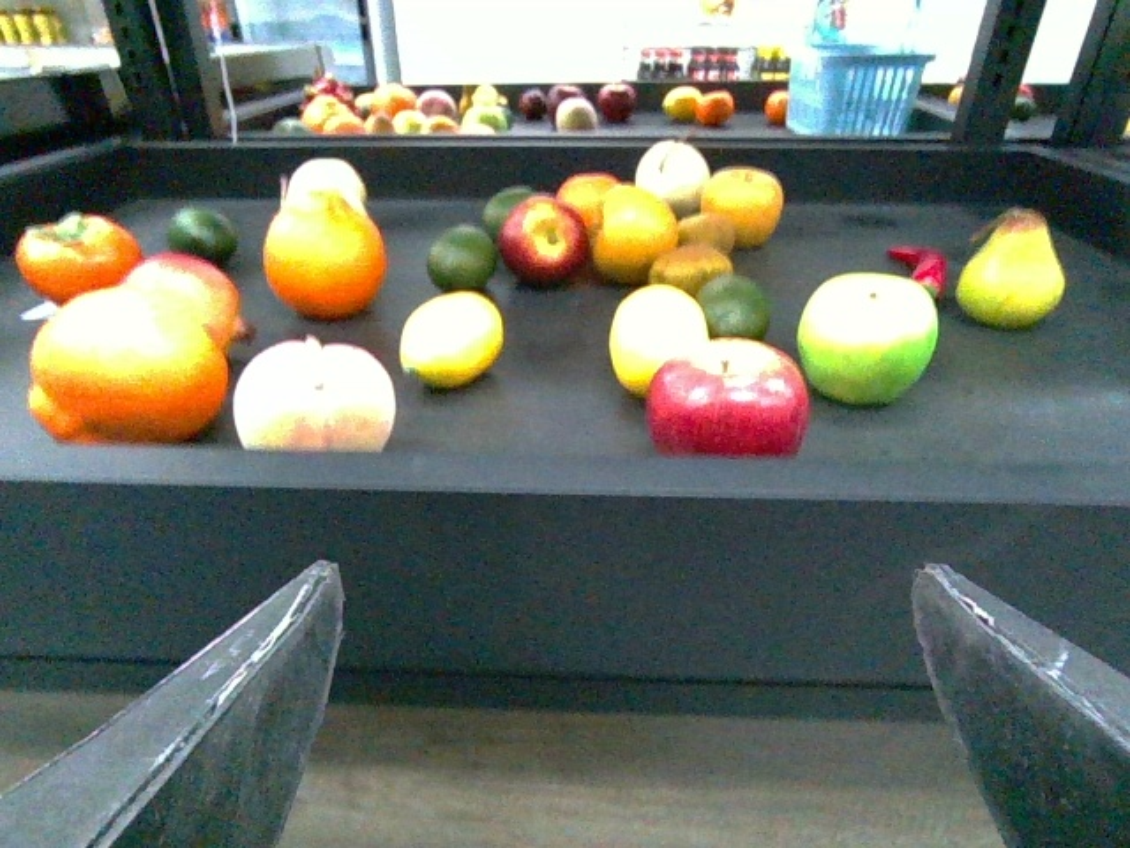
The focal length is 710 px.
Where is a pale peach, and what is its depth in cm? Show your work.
Location: (315, 398)
Opposite edges: (233, 393), (394, 393)
Size in the image = 394 − 233 = 161 px
Real size ≈ 8.1 cm
Depth = focal length × real size / size in the image = 710 × 8.1 / 161 = 35.7 cm
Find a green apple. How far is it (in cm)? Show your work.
Location: (866, 338)
Opposite edges: (797, 339), (938, 339)
Size in the image = 938 − 797 = 141 px
Real size ≈ 8.5 cm
Depth = focal length × real size / size in the image = 710 × 8.5 / 141 = 42.8 cm
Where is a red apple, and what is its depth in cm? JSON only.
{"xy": [728, 398], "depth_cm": 34.9}
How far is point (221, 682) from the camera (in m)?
0.073
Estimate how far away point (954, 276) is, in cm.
65.9
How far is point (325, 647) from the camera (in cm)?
9.4
